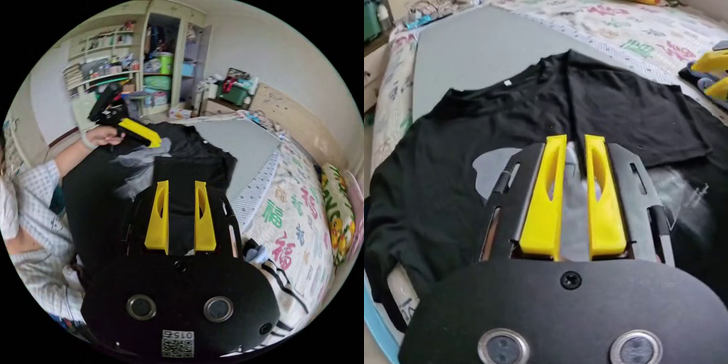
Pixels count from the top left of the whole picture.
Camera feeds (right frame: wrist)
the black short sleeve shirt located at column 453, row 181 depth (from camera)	40.1cm
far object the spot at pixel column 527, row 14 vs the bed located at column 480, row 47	the spot at pixel column 527, row 14
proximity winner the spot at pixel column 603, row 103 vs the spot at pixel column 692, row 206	the spot at pixel column 692, row 206
